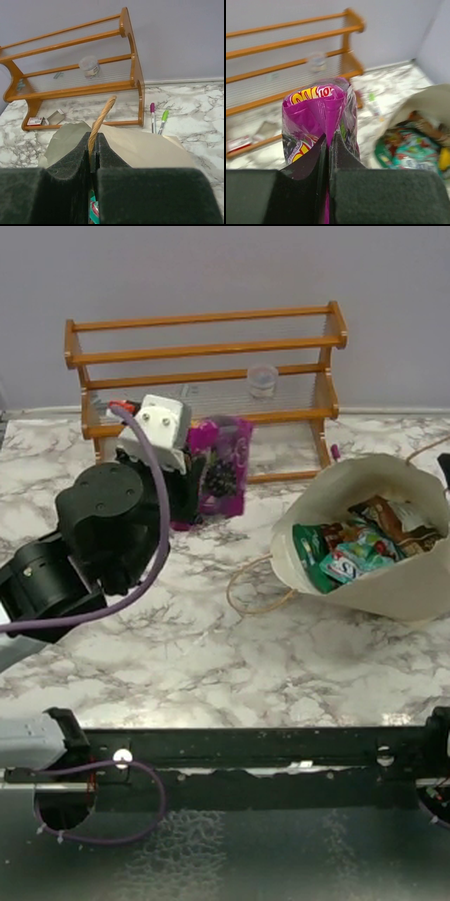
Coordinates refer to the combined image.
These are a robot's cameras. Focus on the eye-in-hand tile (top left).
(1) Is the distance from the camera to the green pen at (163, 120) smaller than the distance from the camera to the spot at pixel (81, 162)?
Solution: no
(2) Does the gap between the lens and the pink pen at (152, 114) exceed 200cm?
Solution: no
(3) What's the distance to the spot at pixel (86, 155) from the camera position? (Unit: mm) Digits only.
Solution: 96
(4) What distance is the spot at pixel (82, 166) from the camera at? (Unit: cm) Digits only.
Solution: 8.1
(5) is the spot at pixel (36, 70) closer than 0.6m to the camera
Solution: no
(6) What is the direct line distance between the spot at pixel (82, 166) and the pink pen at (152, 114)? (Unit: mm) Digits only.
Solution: 554
